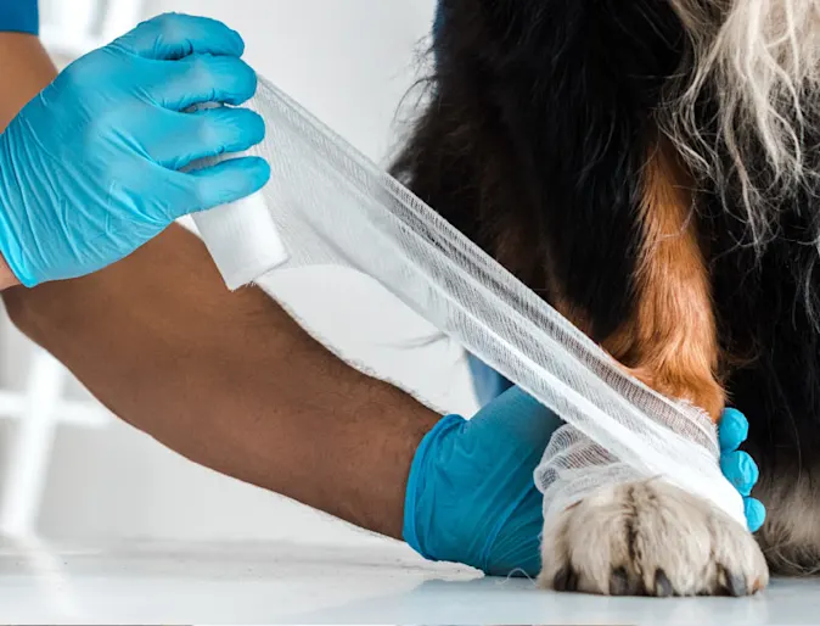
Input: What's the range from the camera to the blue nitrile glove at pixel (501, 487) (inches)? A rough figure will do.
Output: 33 in.
